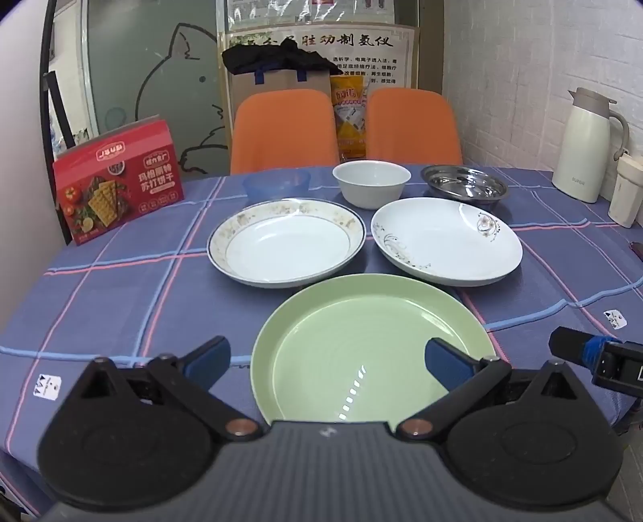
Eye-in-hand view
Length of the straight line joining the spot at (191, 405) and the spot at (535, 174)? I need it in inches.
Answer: My estimate is 32.2 inches.
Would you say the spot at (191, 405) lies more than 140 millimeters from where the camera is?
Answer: no
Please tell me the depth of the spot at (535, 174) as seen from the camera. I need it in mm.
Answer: The spot at (535, 174) sits about 605 millimeters away.
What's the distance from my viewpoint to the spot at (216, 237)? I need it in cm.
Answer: Estimated at 32.7 centimeters.
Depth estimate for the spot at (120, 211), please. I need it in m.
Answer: Close to 0.417 meters.
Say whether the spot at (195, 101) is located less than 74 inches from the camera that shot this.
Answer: yes
